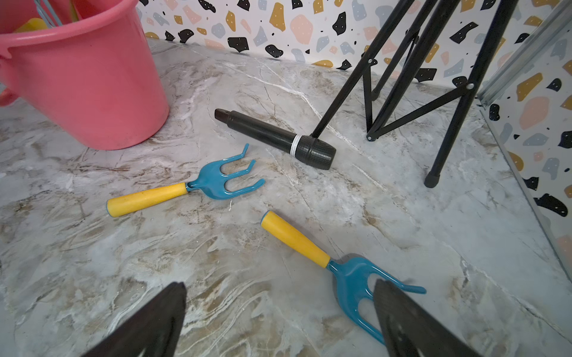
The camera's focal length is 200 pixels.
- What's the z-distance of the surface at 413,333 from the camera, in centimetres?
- Approx. 7.0 centimetres.
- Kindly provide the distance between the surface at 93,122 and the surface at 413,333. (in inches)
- Approx. 15.9 inches.
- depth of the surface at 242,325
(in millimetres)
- Approx. 231 millimetres.
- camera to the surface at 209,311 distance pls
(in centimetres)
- Approx. 23.5 centimetres.
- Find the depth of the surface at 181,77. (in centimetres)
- Approx. 46.1 centimetres.
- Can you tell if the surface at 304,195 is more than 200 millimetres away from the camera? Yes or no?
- Yes.
